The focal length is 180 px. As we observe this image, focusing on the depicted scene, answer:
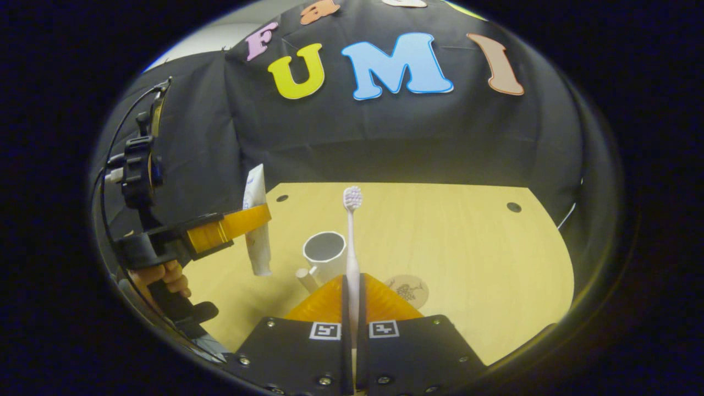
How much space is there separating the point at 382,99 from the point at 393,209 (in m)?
0.433

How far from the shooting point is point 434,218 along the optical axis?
43.8 centimetres

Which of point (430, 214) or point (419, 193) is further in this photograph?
point (419, 193)

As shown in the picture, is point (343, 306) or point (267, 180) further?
point (267, 180)

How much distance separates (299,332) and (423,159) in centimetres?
63.7

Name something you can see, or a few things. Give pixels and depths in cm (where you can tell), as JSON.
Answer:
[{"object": "dark tree drawing", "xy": [408, 291], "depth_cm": 25.6}, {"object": "toothpaste tube", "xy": [259, 254]}, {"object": "wooden handle", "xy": [306, 279], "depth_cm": 20.8}, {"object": "pale pink toothbrush", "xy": [351, 236]}, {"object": "desktop", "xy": [467, 248], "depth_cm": 31.5}]

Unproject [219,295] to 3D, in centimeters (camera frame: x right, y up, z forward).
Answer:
(-31.2, -24.4, 26.9)

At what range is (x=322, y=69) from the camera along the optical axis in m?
0.525

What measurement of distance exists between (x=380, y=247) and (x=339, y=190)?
40.6 centimetres

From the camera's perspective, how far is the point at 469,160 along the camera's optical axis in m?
0.492

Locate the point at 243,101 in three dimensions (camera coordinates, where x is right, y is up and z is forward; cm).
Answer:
(-67.4, 71.0, 76.4)

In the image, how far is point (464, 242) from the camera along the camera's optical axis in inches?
13.16

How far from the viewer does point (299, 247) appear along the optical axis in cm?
42.8

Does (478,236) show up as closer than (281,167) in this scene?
Yes

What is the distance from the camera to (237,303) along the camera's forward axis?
0.257 metres

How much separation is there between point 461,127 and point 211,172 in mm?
1210

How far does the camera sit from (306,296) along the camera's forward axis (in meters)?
0.290

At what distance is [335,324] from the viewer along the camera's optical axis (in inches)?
2.64
